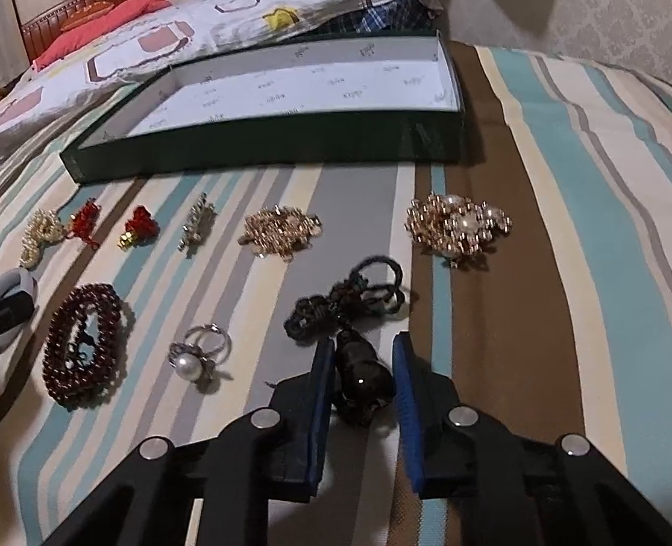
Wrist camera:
How much more distant from the viewpoint is pixel x=408, y=235 than pixel x=399, y=294 (cm)? Number only. 2.4
The dark corded pendant seen at x=359, y=375 is how far from the camera (cm)? Number only. 11.4
What's the range from the camera to pixel x=185, y=426 (cm)? Number only. 12.4
Pixel x=617, y=402 or pixel x=568, y=175, which one's closer? pixel x=617, y=402
what depth is pixel x=502, y=346 at
Answer in cm. Number only. 12.6
